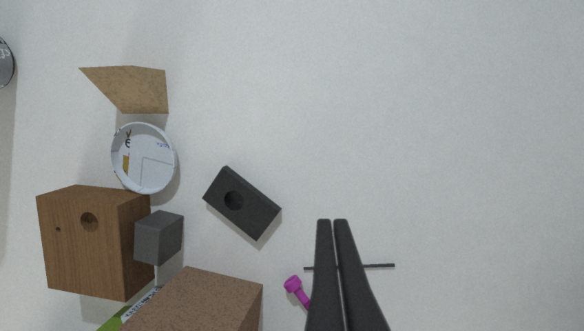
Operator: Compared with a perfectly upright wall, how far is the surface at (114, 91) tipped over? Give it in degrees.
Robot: about 41°
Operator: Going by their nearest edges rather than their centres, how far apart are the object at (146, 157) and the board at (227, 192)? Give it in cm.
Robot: about 3.3cm
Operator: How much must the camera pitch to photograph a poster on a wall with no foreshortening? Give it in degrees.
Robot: about 73°
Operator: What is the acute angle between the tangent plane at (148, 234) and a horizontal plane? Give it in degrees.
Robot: about 0°
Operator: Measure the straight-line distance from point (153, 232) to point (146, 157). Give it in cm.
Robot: about 7.1cm
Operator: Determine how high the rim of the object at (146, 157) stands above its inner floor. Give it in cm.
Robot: about 0.8cm
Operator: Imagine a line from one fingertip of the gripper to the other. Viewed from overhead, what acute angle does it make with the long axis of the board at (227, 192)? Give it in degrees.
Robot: about 37°
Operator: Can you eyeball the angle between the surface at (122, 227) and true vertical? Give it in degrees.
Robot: about 1°
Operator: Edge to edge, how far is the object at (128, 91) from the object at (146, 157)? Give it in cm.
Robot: about 0.9cm
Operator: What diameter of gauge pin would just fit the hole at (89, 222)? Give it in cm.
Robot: about 1.8cm
